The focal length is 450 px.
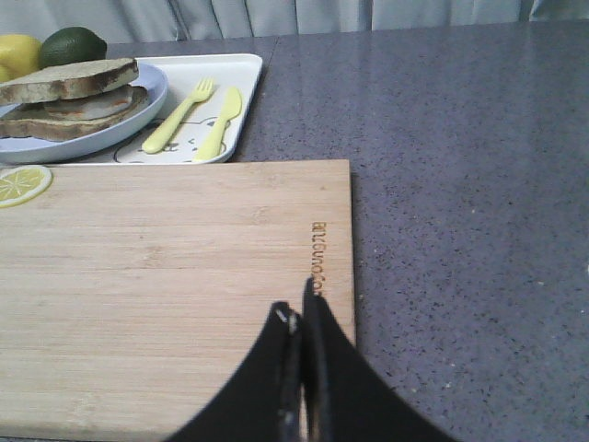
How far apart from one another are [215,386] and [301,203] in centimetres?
15.7

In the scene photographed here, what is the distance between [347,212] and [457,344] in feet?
0.398

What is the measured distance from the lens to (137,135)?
48.7 centimetres

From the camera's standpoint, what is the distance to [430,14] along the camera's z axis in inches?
26.11

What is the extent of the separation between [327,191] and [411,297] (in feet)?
0.362

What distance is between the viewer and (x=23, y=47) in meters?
0.593

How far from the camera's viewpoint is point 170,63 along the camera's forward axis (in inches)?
24.77

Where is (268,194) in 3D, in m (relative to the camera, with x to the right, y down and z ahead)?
(-0.019, -0.013, 0.368)

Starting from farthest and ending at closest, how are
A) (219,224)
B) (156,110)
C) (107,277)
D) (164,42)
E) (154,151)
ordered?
(164,42), (156,110), (154,151), (219,224), (107,277)

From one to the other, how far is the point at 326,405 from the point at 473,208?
1.059 ft

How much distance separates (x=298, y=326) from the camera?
0.097 meters

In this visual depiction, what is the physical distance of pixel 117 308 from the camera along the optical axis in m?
0.292

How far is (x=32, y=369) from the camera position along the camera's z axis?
10.36 inches

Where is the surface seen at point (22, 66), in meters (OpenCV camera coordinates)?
(-0.350, -0.187, 0.595)

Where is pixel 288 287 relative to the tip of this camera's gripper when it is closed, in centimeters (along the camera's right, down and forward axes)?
(-0.5, 1.8, 17.6)

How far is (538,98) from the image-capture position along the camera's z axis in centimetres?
48.4

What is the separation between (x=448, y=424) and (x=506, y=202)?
0.639ft

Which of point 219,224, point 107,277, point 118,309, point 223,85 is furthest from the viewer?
point 223,85

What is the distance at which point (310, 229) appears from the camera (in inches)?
13.09

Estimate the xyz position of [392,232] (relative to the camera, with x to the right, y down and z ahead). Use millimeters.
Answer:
(77, 17, 346)

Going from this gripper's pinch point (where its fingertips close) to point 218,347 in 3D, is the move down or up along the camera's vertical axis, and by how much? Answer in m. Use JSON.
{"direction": "down", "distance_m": 0.047}

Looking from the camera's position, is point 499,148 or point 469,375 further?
point 499,148

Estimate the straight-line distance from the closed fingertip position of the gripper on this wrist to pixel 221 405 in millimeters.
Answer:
48

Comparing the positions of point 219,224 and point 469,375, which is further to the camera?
point 219,224

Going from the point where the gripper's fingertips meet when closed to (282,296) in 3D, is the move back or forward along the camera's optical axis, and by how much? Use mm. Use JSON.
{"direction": "forward", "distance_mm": 171}

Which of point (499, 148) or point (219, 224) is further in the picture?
point (499, 148)

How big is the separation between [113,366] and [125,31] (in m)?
0.624
